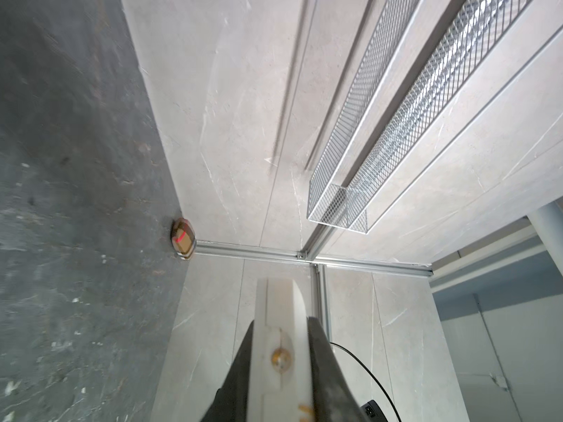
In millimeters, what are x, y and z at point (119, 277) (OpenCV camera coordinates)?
(-234, 89, 350)

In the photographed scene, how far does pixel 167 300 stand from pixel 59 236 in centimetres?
41.5

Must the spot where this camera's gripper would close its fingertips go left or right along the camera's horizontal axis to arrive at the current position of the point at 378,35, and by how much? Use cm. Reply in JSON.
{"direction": "right", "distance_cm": 11.7}

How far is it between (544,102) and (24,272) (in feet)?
2.278

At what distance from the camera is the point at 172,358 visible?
2.289 feet

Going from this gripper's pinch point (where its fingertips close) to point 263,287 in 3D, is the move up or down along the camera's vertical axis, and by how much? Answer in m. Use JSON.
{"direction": "up", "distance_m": 0.023}

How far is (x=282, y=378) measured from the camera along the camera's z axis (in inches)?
2.52

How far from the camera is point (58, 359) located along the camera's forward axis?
0.252 meters

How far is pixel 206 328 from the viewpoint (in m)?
0.757

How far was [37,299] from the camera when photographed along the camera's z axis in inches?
8.46

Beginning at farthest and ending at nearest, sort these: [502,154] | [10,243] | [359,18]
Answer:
[502,154], [359,18], [10,243]

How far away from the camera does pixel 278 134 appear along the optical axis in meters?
0.450

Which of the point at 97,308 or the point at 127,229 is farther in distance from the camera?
the point at 127,229

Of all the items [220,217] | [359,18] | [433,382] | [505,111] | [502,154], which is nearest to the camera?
[359,18]

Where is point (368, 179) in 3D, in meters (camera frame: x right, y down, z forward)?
(0.176, -0.061, 0.473)

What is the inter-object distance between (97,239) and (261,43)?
1.041 feet

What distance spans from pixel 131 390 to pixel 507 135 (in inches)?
32.45

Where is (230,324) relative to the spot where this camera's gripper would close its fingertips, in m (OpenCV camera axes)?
(-0.164, 0.292, 0.681)

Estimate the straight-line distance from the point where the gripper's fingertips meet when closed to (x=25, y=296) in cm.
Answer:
23.7

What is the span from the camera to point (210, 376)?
0.702m

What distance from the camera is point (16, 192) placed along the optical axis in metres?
0.180

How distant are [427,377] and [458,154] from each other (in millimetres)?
718

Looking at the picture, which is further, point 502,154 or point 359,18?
point 502,154

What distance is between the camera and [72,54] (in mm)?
209

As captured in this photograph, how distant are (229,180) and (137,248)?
9.58 inches

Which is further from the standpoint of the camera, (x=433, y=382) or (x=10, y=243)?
(x=433, y=382)

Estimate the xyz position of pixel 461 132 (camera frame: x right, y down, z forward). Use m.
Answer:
(0.217, -0.089, 0.276)
